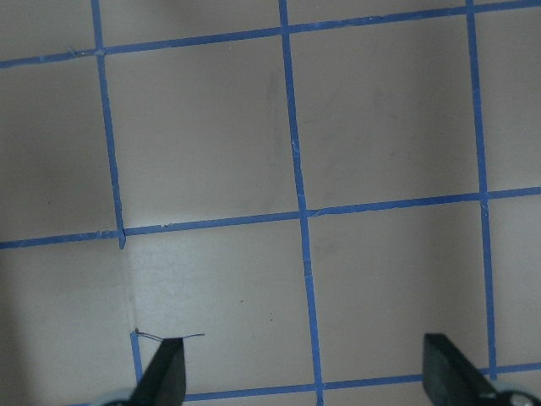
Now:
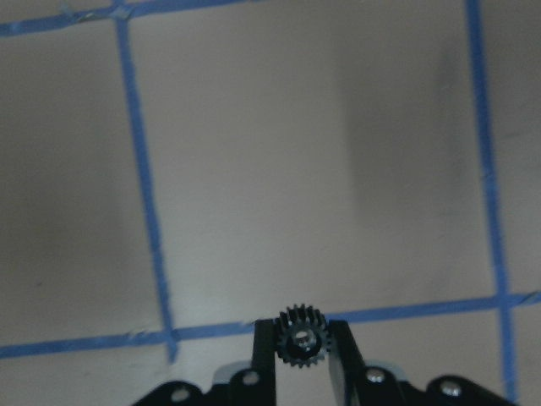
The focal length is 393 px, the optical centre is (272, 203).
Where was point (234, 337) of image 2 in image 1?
[157, 234]
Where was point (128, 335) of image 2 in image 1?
[98, 232]
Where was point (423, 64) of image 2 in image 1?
[256, 86]
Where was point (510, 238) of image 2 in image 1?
[305, 179]
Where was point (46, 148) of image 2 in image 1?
[55, 127]
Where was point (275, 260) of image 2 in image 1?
[180, 191]
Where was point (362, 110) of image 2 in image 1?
[225, 110]
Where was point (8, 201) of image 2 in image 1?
[33, 156]
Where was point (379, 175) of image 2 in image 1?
[234, 144]
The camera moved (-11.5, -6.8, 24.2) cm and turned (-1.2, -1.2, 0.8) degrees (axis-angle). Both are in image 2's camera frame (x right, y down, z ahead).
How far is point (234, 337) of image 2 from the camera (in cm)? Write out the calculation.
Match in image 1: (157, 234)
Lens distortion: small
Without the rotation = (157, 234) rotated by (1.2, 1.2, -0.8) degrees = (166, 227)
Parallax in y = 227 - 337 = -110 px
Pixels from centre = 227 - 203 = 24 px
Depth = (focal length * move down - pixels from centre * move ahead) / parallax = (393 * (-6.8) - 24 * 24.2) / (-110) = (-2672.4 - 580.8) / (-110) = -3253.2 / (-110) = 29.6 cm
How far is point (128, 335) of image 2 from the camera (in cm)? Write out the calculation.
Match in image 1: (98, 232)
Lens distortion: small
Without the rotation = (98, 232) rotated by (1.2, 1.2, -0.8) degrees = (108, 226)
Parallax in y = 226 - 335 = -109 px
Pixels from centre = 226 - 203 = 23 px
Depth = (focal length * move down - pixels from centre * move ahead) / parallax = (393 * (-6.8) - 23 * 24.2) / (-109) = (-2672.4 - 556.6) / (-109) = -3229 / (-109) = 29.6 cm
